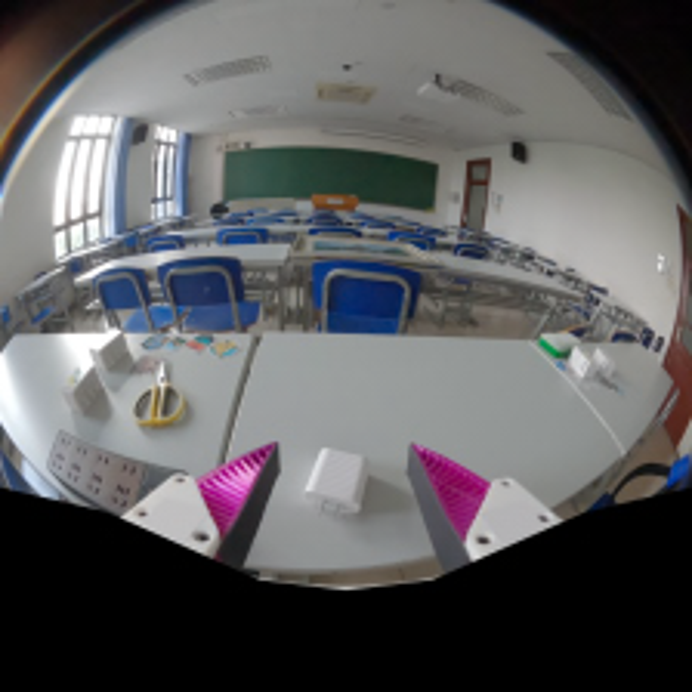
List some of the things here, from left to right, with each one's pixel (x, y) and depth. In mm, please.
1. yellow scissors: [162, 403], 286 mm
2. blue chair: [162, 242], 1512 mm
3. blue curtain: [183, 143], 4114 mm
4. blue chair: [208, 288], 950 mm
5. blue chair: [248, 233], 1676 mm
6. small white box: [338, 477], 221 mm
7. blue chair: [350, 295], 934 mm
8. green chalkboard: [372, 177], 6023 mm
9. brown door: [477, 171], 5142 mm
10. black wall speaker: [520, 152], 3286 mm

